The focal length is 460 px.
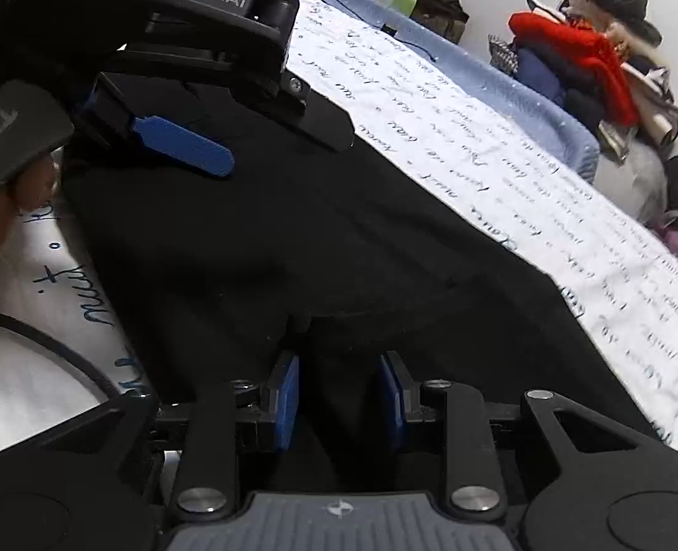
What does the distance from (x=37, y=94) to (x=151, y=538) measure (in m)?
0.149

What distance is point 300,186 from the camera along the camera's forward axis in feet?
0.794

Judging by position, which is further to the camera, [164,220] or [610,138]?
[610,138]

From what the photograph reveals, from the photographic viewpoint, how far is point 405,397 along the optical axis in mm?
101

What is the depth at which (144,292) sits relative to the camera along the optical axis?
0.146m

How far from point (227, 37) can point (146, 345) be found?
0.318ft

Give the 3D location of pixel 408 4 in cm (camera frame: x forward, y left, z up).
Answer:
(220.4, -37.6, 146.6)

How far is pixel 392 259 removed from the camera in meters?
0.208

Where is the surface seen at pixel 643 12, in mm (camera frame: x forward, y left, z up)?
(1562, -1411, 1202)

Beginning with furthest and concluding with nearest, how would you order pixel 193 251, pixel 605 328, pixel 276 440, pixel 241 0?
pixel 605 328 > pixel 193 251 > pixel 241 0 > pixel 276 440

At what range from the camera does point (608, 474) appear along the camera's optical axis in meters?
0.058

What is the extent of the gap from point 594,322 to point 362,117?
0.255 meters

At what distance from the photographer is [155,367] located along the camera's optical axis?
0.124m

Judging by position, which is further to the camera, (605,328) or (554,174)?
(554,174)

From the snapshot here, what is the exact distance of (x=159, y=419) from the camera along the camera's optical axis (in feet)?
0.272

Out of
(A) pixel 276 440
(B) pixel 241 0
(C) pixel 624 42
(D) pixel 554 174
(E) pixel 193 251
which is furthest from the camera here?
(C) pixel 624 42

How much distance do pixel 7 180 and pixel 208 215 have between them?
0.084 metres

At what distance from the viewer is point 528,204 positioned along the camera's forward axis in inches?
15.73

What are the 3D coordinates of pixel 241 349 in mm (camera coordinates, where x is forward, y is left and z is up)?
(139, 30, -23)

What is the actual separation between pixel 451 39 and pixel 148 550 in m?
3.077

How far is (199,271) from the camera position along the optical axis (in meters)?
0.159

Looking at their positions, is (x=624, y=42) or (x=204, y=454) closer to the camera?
(x=204, y=454)

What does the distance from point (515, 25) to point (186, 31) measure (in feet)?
7.349
